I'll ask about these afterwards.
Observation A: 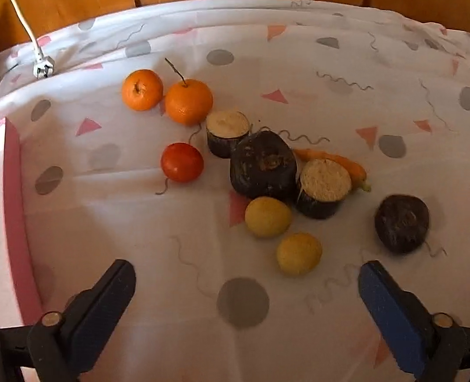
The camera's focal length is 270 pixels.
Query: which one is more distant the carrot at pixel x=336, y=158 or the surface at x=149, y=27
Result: That would be the surface at x=149, y=27.
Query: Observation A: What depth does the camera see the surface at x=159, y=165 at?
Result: It's about 20.0 cm away.
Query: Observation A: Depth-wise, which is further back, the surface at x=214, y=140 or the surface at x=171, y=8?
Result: I'd go with the surface at x=171, y=8.
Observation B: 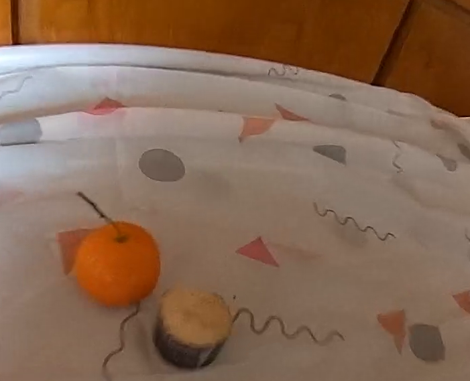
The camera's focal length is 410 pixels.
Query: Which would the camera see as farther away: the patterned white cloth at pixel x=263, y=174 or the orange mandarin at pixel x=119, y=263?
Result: The more distant is the patterned white cloth.
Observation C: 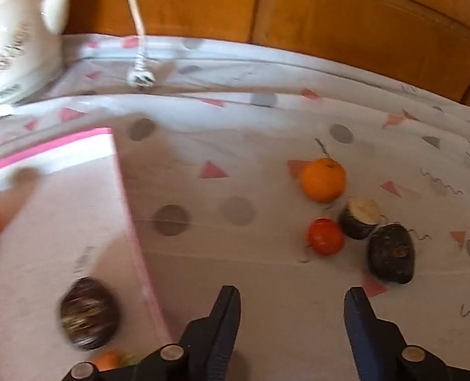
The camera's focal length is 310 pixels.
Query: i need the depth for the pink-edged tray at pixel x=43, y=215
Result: 22.3 cm from the camera.
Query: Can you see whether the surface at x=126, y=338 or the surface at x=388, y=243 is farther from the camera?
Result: It would be the surface at x=388, y=243.
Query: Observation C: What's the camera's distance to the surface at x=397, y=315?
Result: The surface at x=397, y=315 sits about 19.7 cm away.
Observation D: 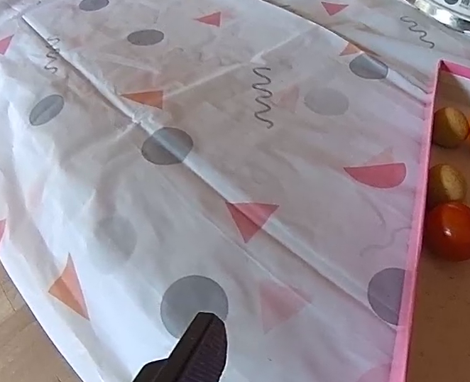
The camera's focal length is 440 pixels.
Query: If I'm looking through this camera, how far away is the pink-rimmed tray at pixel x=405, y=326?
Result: The pink-rimmed tray at pixel x=405, y=326 sits about 14.5 cm away.
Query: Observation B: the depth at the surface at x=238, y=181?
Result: Looks like 27.9 cm.
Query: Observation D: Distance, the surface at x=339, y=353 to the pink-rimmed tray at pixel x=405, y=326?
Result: Just about 3.5 cm.
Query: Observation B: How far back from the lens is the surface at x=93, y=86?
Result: Somewhere near 31.4 cm.
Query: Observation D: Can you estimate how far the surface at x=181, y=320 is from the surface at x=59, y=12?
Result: Straight line: 33.4 cm.
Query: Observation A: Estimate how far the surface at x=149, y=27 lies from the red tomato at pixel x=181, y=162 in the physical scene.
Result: Straight line: 25.9 cm.
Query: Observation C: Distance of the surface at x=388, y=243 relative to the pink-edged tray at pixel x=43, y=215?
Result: Straight line: 28.1 cm.
